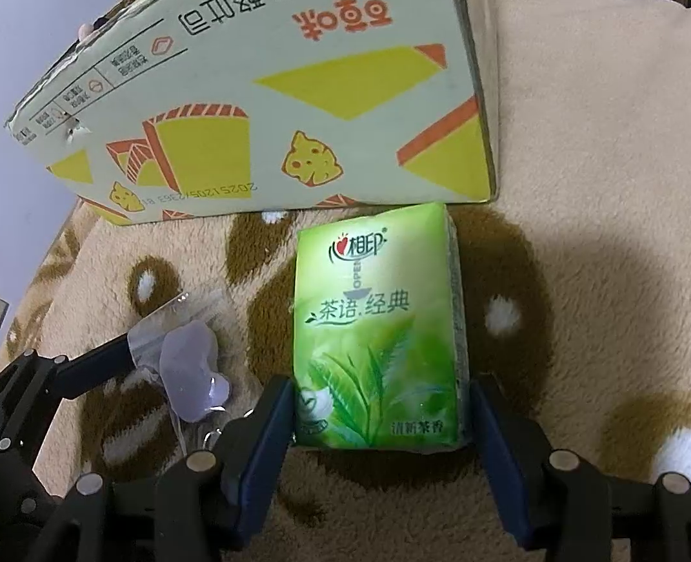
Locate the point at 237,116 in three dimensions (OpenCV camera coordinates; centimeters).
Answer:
(-3.8, -5.6, 12.5)

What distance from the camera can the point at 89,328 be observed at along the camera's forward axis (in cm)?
22.0

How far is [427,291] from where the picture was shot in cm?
11.2

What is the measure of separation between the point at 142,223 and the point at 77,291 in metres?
0.09

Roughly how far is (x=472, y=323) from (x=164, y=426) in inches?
5.64

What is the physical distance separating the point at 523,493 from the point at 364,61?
0.11 m

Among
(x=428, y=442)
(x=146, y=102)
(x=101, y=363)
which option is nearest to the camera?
(x=428, y=442)

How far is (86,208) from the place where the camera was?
315mm

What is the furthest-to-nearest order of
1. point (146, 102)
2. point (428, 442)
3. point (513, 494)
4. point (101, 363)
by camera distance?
point (101, 363) → point (146, 102) → point (428, 442) → point (513, 494)

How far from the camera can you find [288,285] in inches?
6.52

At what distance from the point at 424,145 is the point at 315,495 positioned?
125mm

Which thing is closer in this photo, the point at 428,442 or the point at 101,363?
the point at 428,442

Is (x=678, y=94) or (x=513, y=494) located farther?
(x=678, y=94)

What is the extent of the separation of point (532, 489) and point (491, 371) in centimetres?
5.6

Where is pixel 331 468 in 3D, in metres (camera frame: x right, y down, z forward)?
(-0.006, 0.065, 0.128)

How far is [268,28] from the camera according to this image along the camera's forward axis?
9.0cm

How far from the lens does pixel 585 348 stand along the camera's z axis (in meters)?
0.11

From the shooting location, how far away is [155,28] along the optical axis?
0.09 m

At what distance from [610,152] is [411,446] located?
13.8 cm

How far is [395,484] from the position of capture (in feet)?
0.38

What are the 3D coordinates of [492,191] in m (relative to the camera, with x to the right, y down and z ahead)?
(0.053, -0.033, 0.134)

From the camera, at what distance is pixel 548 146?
0.14 metres

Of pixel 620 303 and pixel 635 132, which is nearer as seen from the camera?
pixel 620 303
